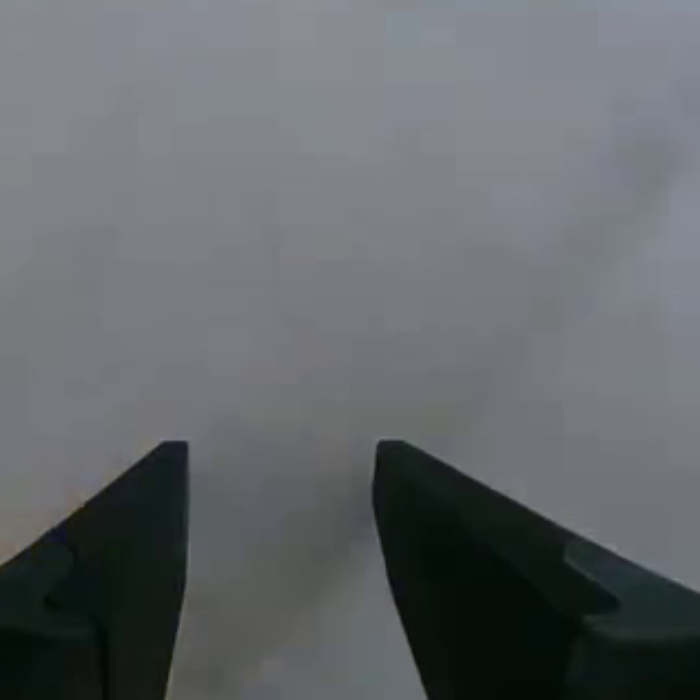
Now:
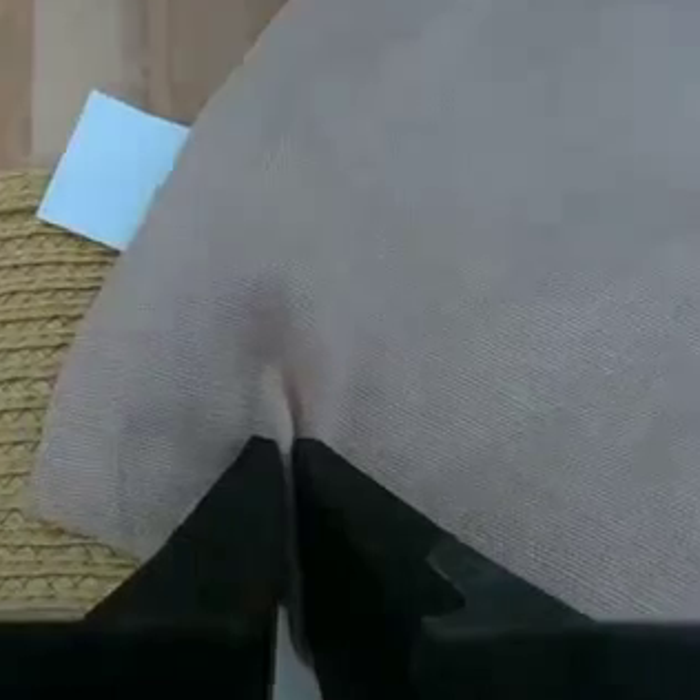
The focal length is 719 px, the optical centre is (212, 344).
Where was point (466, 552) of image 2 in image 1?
on the gripper
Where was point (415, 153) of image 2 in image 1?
out of view
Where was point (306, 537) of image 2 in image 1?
on the gripper
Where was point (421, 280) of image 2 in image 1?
out of view
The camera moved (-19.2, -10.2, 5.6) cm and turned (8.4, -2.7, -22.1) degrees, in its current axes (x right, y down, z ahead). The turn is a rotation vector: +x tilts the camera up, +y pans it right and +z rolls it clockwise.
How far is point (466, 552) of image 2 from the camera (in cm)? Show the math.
In image 1: it moves with the camera, so can't triangulate
Depth ≈ 6.9 cm
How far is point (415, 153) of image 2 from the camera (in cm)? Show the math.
In image 1: out of view, so can't triangulate
Depth ≈ 11.3 cm
